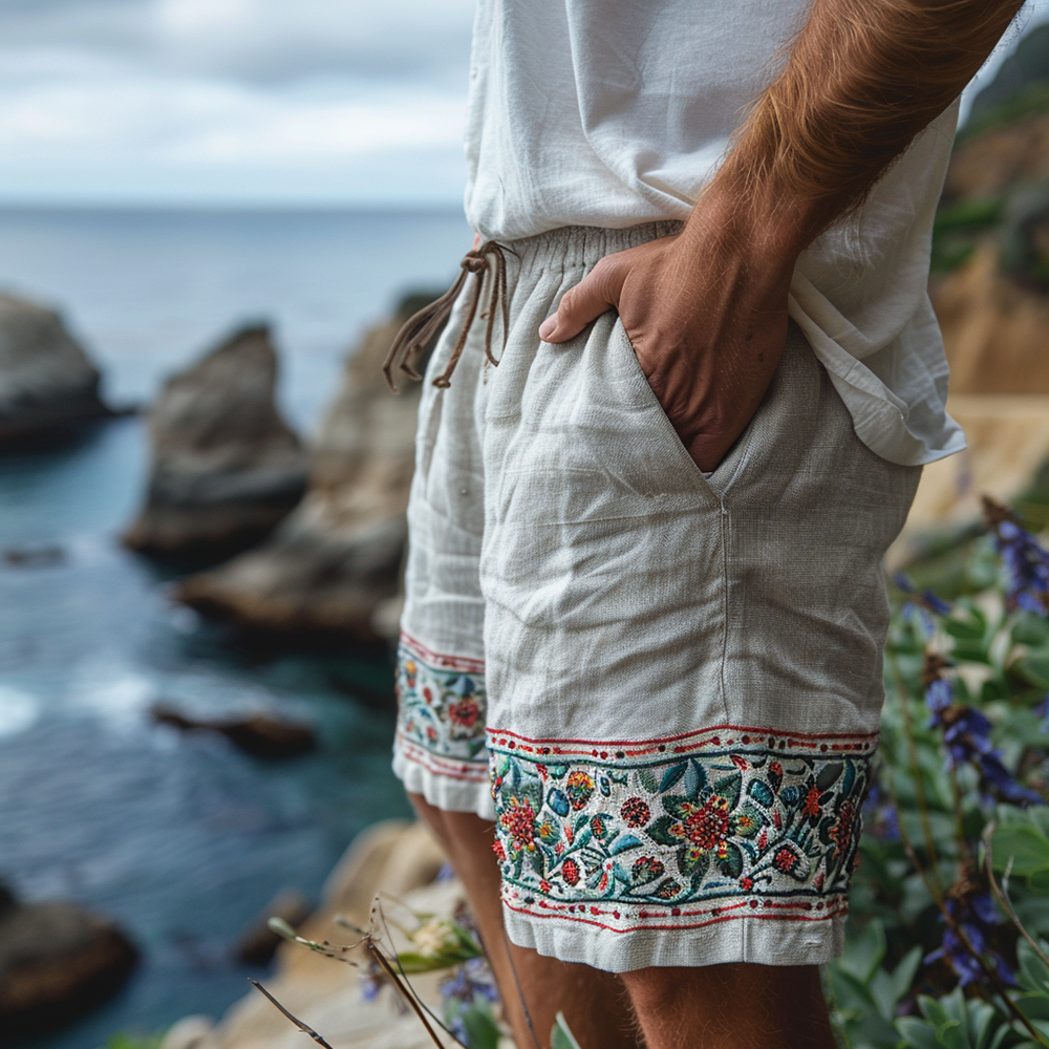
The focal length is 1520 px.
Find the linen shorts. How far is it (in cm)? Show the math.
Pixel: (641, 638)
Endpoints: (552, 234), (720, 958)
Size in the image = √((720 − 552)² + (958 − 234)²) = 743 px
True size ≈ 41.4 cm
Depth = focal length × true size ÷ size in the image = 1520 × 41.4 ÷ 743 = 84.7 cm
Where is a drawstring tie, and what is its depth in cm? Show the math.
Pixel: (444, 308)
Endpoints: (389, 387), (514, 252)
Size in the image = √((514 − 389)² + (387 − 252)²) = 184 px
True size ≈ 12.4 cm
Depth = focal length × true size ÷ size in the image = 1520 × 12.4 ÷ 184 = 102.4 cm
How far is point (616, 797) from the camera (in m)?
0.834
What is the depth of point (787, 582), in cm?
84.3
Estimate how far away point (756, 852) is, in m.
0.825
